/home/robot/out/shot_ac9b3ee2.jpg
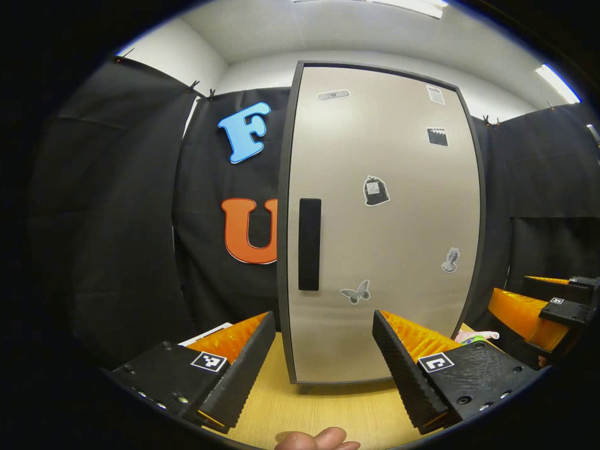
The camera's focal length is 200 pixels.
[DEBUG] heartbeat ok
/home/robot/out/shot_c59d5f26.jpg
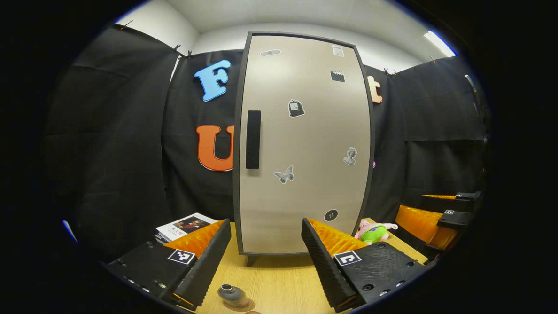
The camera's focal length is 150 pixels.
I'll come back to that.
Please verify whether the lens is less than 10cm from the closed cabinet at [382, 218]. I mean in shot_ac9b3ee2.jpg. No
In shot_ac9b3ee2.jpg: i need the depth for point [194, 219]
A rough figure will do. 79cm
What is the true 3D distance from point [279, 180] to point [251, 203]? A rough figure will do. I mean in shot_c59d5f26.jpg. 10cm
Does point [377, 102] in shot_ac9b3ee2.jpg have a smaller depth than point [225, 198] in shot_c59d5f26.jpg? Yes
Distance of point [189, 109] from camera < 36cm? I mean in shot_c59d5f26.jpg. No
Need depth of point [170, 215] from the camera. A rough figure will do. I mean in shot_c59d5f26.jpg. 74cm
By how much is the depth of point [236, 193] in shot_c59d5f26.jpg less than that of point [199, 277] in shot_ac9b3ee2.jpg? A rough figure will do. 44cm
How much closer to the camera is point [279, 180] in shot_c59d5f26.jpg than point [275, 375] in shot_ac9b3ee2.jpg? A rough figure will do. 10cm
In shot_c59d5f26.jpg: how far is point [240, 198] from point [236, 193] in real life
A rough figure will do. 2cm
